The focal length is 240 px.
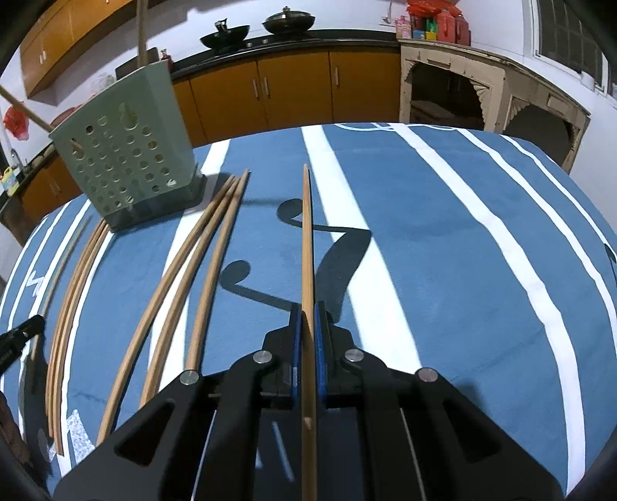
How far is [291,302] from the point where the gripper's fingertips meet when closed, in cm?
1.4

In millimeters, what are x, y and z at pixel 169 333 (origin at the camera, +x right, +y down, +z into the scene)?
(-87, 52, 125)

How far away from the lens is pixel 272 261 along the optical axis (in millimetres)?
158

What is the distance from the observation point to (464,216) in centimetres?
17.1

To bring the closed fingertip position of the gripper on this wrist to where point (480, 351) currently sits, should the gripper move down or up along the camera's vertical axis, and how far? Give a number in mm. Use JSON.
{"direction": "down", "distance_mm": 21}

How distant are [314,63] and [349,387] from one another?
134.0 cm

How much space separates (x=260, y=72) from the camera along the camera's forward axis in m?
0.958

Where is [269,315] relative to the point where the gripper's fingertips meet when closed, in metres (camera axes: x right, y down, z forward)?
(-0.023, 0.001, 0.002)

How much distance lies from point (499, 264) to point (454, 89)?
5.028 ft

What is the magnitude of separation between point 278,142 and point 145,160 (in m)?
0.169

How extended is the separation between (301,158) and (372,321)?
191mm

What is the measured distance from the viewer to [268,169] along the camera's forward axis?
23.6 centimetres

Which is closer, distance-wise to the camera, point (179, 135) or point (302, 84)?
point (179, 135)

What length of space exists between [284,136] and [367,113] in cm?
117.7

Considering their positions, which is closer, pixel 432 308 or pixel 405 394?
pixel 405 394

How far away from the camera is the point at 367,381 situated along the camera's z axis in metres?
0.066

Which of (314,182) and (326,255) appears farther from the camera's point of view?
(314,182)

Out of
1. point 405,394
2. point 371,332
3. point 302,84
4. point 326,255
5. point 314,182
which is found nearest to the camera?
point 405,394

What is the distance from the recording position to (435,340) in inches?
4.35

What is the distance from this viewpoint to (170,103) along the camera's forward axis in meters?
0.153

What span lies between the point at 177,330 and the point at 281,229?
103 millimetres

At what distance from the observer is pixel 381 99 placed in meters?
1.123

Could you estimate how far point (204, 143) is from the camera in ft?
3.991

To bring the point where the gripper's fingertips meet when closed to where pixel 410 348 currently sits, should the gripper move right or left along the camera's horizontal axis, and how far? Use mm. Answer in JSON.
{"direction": "right", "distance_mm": 53}

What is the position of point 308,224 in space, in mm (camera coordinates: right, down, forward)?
(0, -18, 166)

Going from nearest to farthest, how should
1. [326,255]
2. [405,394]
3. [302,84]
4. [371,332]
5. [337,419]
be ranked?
[405,394], [337,419], [371,332], [326,255], [302,84]

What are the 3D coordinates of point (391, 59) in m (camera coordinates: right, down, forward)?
(0.456, -1.036, 0.925)
